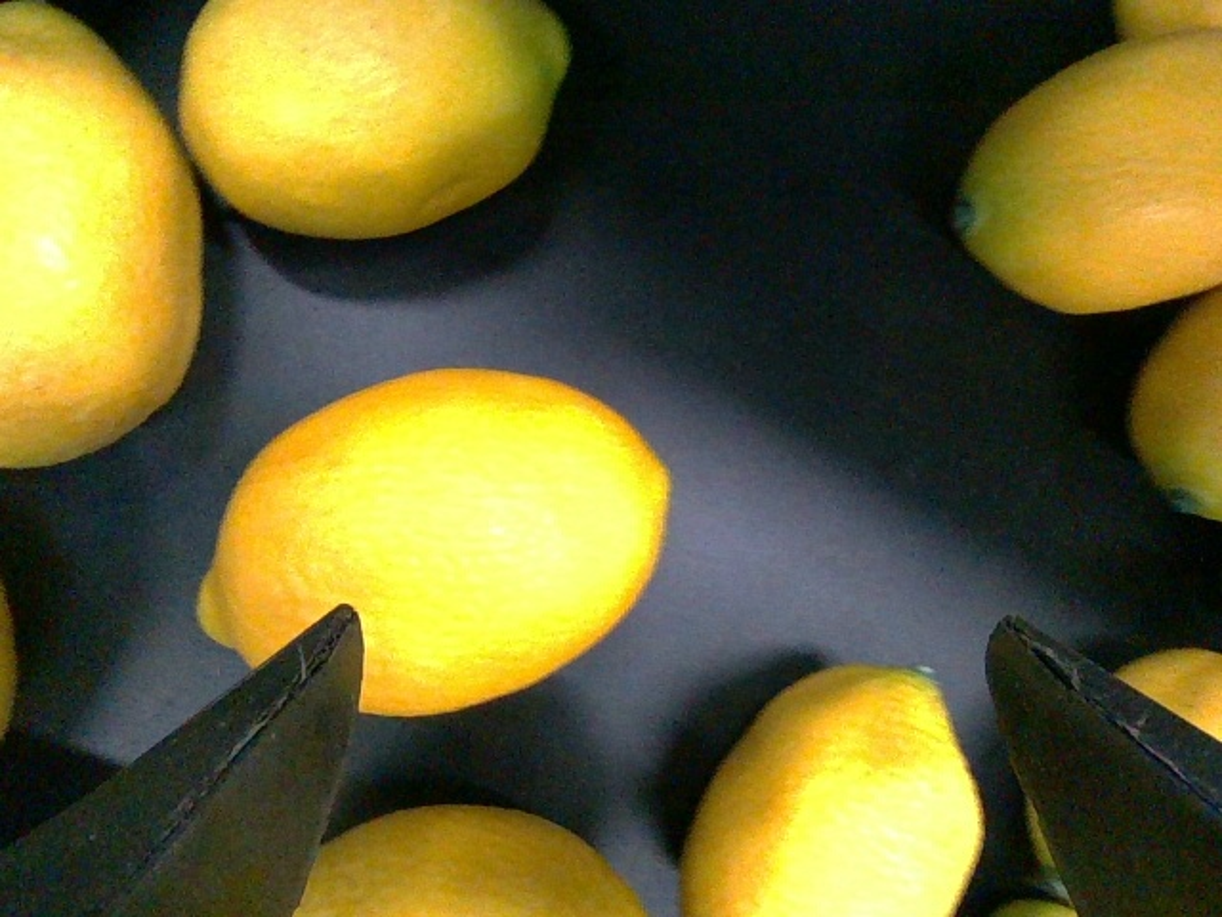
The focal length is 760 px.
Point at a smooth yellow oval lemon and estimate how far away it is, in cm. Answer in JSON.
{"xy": [100, 205], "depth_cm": 12.8}
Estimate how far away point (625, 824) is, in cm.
18.2
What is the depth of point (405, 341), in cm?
17.8
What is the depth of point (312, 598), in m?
0.123
